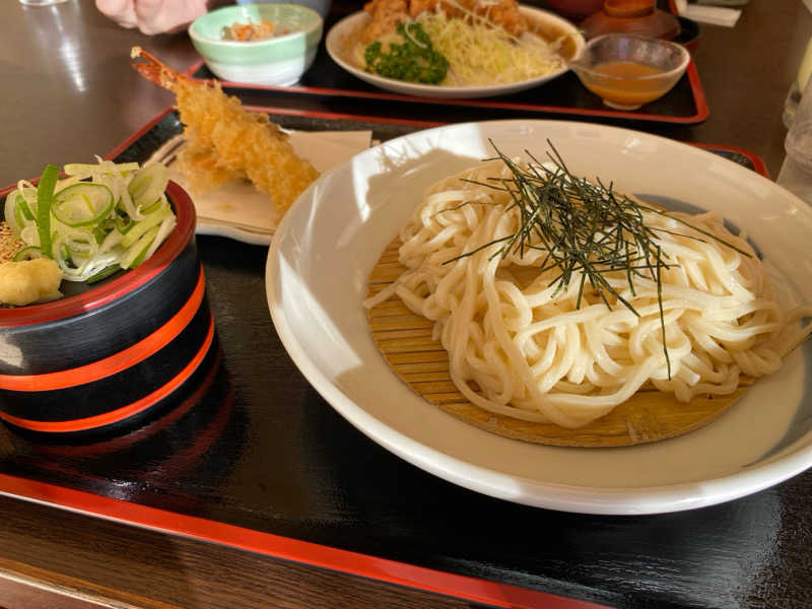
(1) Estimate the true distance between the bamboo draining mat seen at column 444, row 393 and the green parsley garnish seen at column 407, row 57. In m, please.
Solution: 0.351m
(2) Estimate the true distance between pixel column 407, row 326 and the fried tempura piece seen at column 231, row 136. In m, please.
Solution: 0.176m
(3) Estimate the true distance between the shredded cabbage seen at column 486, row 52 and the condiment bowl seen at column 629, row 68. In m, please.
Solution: 0.116m
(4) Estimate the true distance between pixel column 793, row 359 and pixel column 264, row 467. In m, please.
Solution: 0.256m
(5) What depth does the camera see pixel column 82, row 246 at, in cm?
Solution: 38.0cm
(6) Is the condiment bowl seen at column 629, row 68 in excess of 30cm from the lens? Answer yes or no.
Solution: yes
